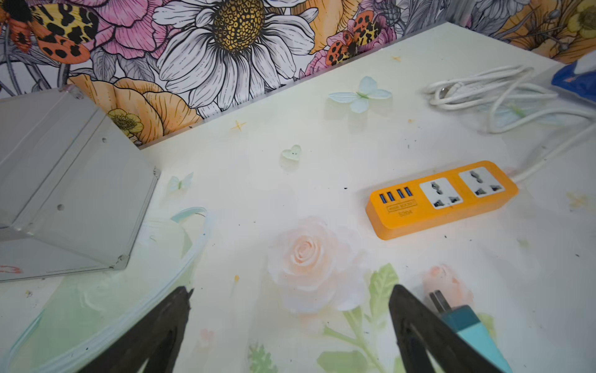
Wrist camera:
what is distance of the spot at <159, 174> to the camera
(Unit: centimetres)
Around 37.1 centimetres.

From where the camera sits, does the spot at <484, 243> lie nearer than the spot at <168, 38>? (Y/N)
Y.

From where this photo was taken, how far away is the spot at <223, 269> (centimetres)?
Around 26.3 centimetres.

the spot at <196, 229> further than 70 centimetres from cam
(Y/N)
N.

Estimate depth: the spot at <146, 167>. (Unit: centimetres)
Around 34.1 centimetres.

depth of the spot at <272, 259>
(Unit: centimetres)
Around 26.2 centimetres.

Next, the distance between the spot at <159, 174> and the spot at <168, 38>. (Unit: centimetres)
Around 21.7 centimetres.

